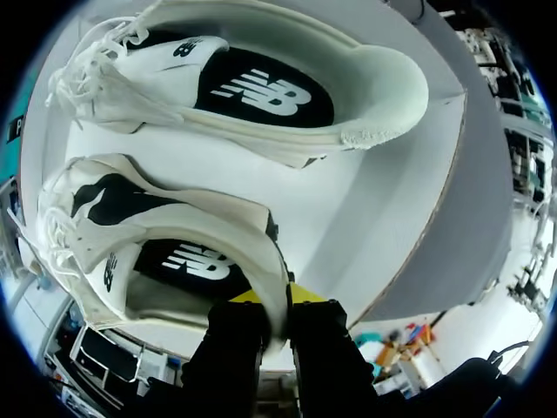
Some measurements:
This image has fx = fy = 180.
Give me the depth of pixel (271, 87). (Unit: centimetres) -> 9.6cm.
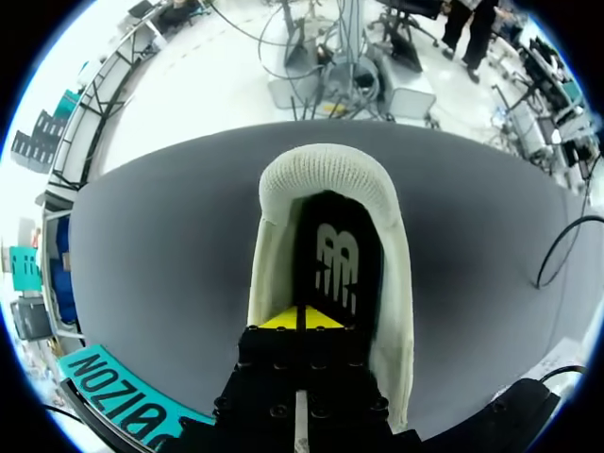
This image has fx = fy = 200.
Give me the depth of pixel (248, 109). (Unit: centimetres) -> 101.6cm.
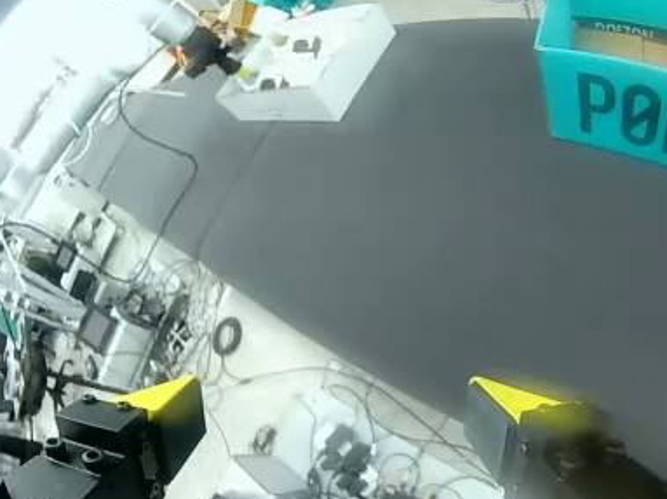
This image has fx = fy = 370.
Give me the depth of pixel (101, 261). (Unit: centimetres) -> 303.9cm.
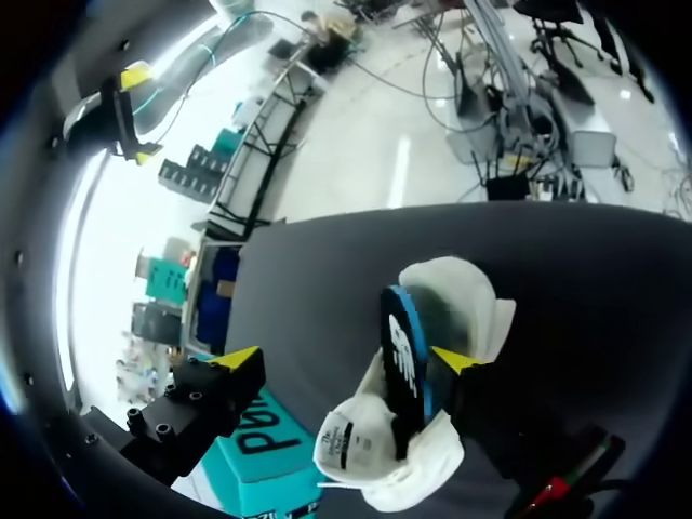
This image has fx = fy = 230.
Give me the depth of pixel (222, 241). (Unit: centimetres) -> 219.0cm.
